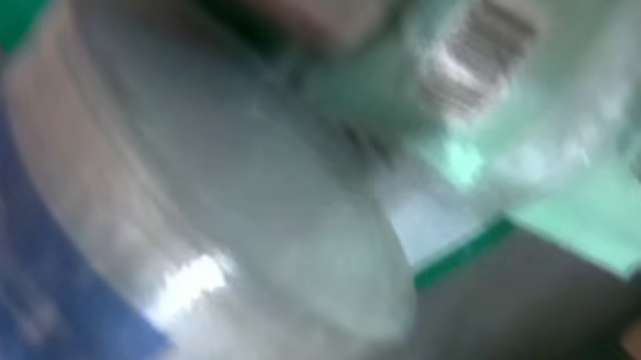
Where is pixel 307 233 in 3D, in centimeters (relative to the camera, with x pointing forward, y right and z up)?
(12.1, -0.2, -0.8)

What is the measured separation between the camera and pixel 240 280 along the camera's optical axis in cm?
10.5

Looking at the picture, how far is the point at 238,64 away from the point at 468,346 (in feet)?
0.32

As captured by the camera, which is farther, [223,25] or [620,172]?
[620,172]

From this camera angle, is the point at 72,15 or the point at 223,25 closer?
the point at 72,15

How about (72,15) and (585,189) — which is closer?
(72,15)

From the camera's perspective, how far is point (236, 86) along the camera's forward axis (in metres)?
0.13

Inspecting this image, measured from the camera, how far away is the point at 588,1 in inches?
5.98

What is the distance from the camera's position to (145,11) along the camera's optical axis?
12.5cm

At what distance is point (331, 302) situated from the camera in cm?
11.5

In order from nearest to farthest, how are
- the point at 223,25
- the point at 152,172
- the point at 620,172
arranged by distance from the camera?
the point at 152,172, the point at 223,25, the point at 620,172

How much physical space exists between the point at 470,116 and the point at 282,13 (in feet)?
0.19

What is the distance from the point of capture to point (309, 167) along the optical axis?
13.6 centimetres

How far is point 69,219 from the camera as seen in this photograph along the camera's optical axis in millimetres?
104

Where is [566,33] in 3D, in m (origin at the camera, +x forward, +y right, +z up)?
(0.154, 0.045, 0.027)

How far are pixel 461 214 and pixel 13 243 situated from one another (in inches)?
4.22

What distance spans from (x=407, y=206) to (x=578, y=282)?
4.5cm

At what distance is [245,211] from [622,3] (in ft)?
0.28

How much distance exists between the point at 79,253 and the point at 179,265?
0.045ft

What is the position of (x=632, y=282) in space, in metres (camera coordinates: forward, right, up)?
(0.188, 0.072, -0.024)

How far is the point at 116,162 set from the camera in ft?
0.34

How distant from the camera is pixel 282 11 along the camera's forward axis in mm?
117

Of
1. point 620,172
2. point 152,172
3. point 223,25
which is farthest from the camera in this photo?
point 620,172
